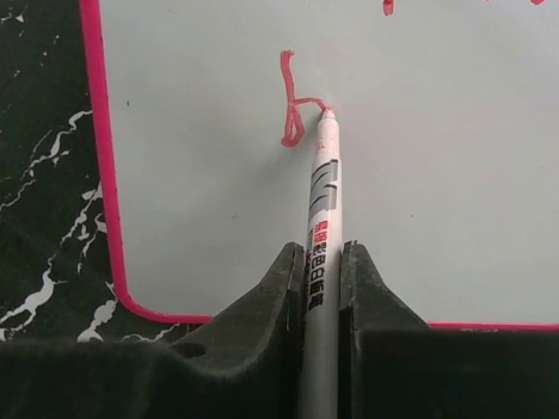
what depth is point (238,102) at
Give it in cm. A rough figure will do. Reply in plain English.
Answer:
The range from the camera to point (238,102) is 19 centimeters.
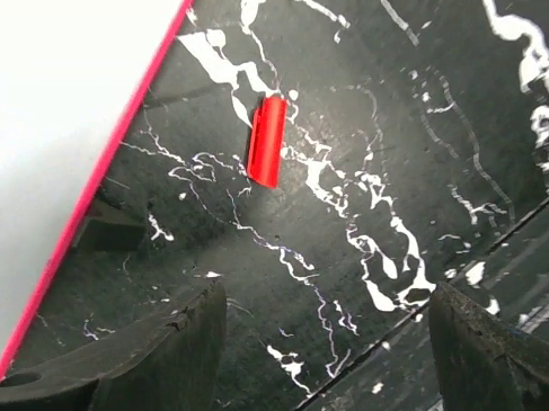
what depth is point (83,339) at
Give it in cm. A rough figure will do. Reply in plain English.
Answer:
The range from the camera to point (83,339) is 24 centimeters.
